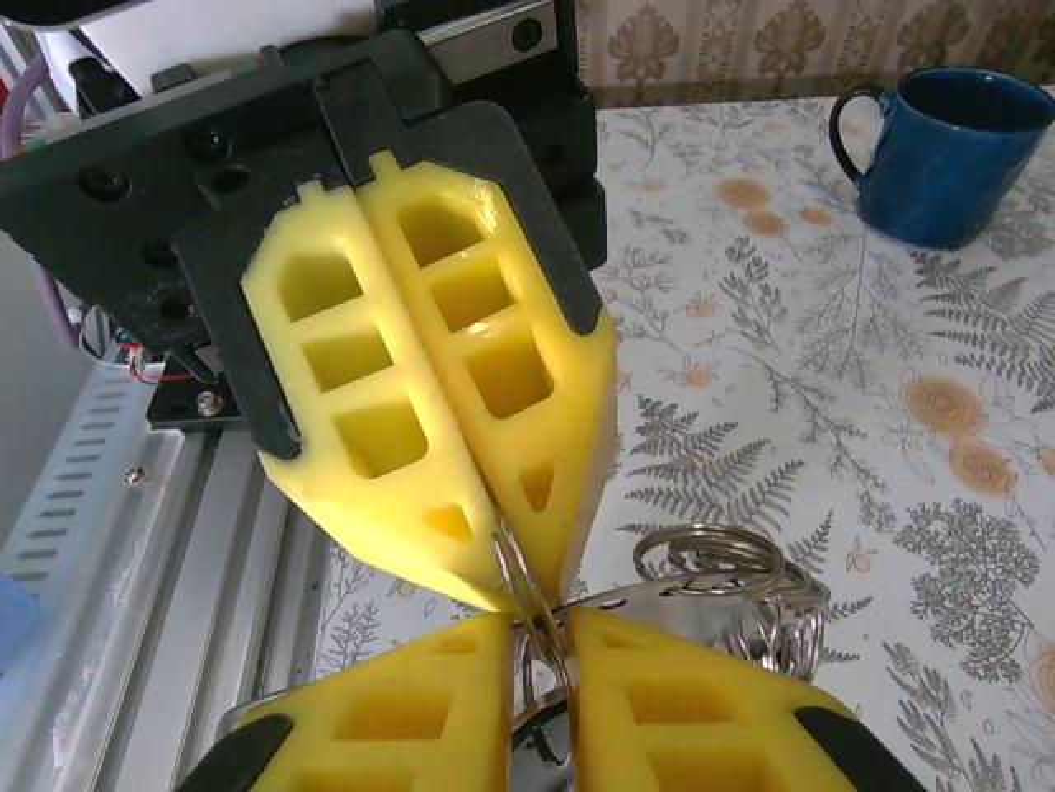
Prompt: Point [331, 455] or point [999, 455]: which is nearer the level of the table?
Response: Point [999, 455] is lower.

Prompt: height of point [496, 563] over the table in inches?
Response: Its height is 7.7 inches.

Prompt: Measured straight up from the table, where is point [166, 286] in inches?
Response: It's 7.8 inches up.

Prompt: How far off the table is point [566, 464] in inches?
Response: It's 7.9 inches up.

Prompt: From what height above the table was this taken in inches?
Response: It's 10.6 inches up.

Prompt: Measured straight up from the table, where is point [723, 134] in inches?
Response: It's 0.0 inches up.

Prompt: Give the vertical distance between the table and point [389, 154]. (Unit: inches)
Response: It's 8.7 inches up.

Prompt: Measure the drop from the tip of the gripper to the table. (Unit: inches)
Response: The drop is 6.9 inches.

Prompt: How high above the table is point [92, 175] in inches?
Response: It's 8.7 inches up.

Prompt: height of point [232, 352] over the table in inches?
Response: It's 8.2 inches up.

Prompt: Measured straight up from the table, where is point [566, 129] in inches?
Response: Its height is 8.1 inches.

